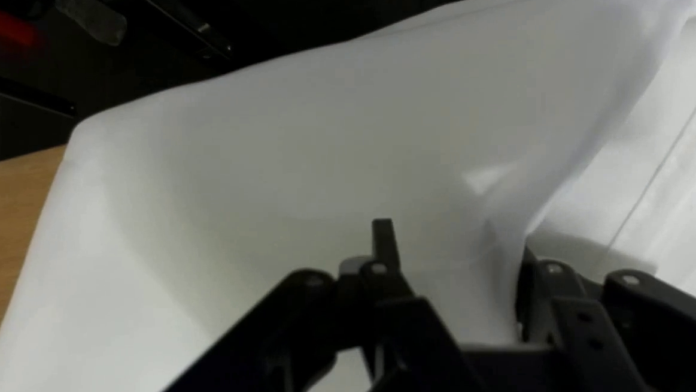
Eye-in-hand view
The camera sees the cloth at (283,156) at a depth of twenty centimetres.
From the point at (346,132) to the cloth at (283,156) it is three centimetres.
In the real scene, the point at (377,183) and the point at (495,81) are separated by six centimetres, point to point.
